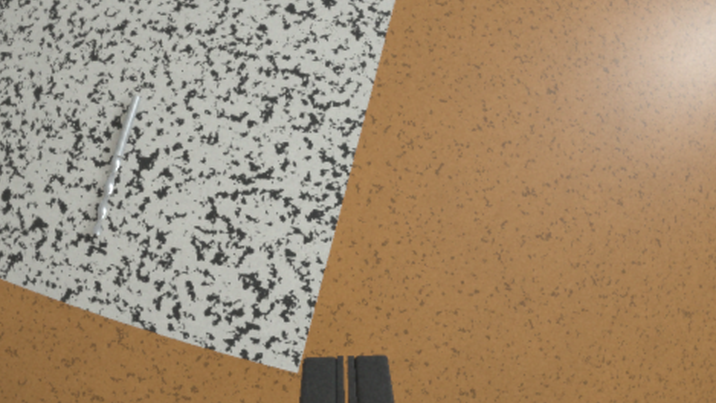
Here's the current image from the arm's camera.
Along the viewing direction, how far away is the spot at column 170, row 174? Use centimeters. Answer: 20.1 cm
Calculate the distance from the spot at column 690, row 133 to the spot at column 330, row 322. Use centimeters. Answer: 22.3 cm
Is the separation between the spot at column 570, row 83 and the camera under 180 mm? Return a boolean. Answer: False
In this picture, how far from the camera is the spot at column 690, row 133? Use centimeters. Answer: 24.3 cm
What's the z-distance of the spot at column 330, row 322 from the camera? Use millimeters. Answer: 202 mm
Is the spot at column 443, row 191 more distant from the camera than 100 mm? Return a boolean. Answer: True
